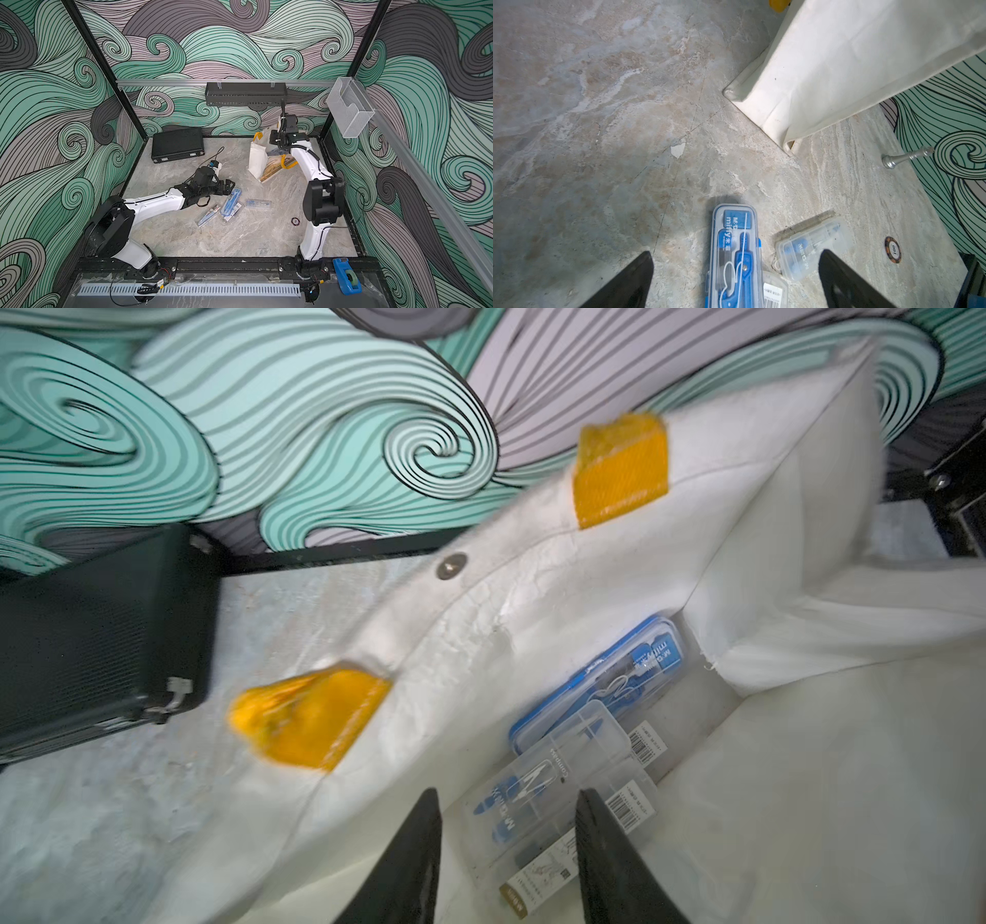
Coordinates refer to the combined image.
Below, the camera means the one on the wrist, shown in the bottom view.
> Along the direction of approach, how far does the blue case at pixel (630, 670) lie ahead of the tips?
0.158 m more.
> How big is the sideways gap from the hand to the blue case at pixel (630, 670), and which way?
Approximately 0.099 m right.
